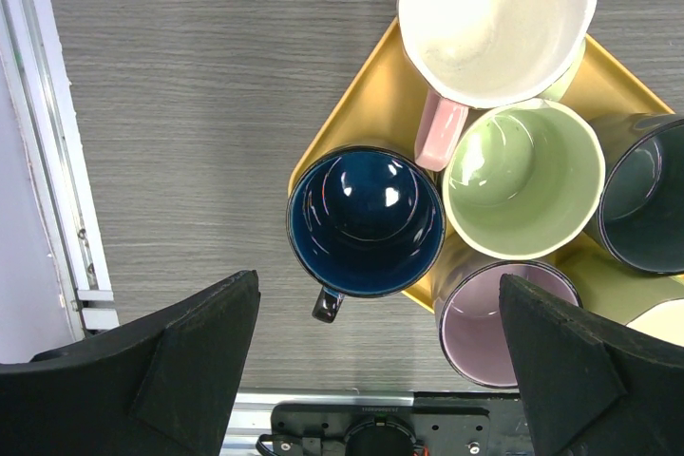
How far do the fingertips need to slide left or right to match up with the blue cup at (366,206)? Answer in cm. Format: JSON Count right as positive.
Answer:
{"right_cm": -1.1}
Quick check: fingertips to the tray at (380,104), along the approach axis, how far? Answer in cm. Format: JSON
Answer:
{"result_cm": 17.4}
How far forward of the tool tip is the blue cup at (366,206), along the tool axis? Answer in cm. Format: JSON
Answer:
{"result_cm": 12.9}
